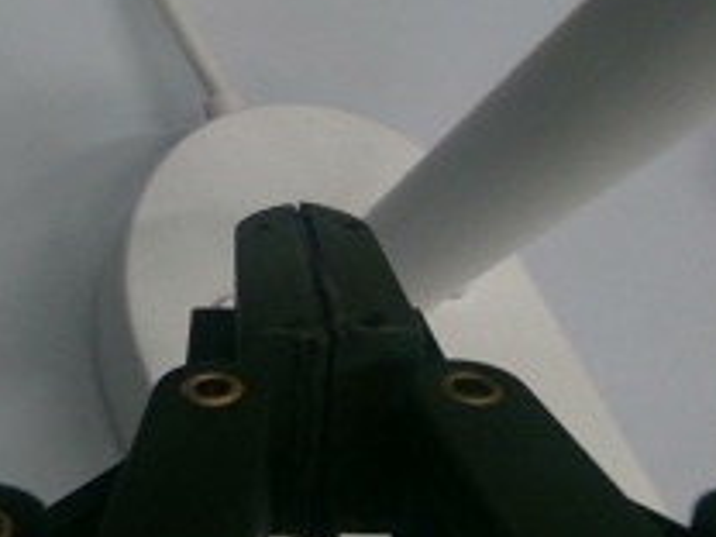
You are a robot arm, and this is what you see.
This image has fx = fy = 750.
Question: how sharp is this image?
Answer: It's fairly soft and low-res, with fine detail blurred.

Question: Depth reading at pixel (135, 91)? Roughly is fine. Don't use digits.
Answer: eight inches

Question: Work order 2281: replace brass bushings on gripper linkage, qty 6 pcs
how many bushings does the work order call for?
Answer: It calls for 6 pcs.

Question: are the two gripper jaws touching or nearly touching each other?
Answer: Yes, the jaws are closed together.

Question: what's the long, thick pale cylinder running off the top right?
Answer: a white post or tube

